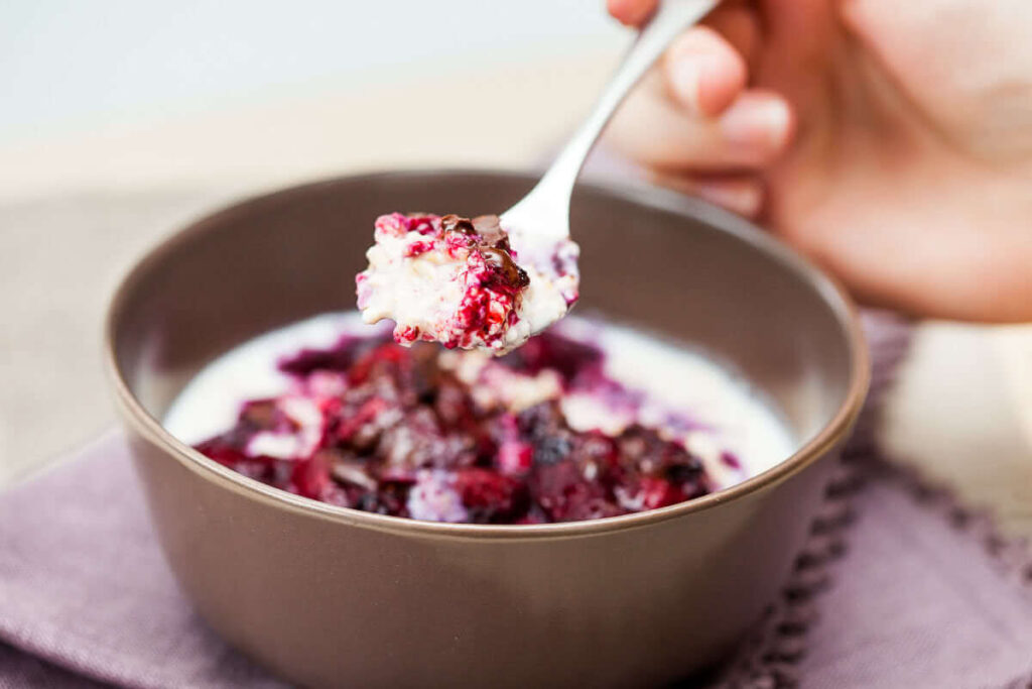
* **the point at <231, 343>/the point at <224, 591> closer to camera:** The point at <224, 591>.
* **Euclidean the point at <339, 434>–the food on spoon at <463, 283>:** 5.6cm.
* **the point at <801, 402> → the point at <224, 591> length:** 14.9cm.
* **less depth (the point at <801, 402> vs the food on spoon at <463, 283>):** The food on spoon at <463, 283>.
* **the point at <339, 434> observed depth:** 38.2cm.
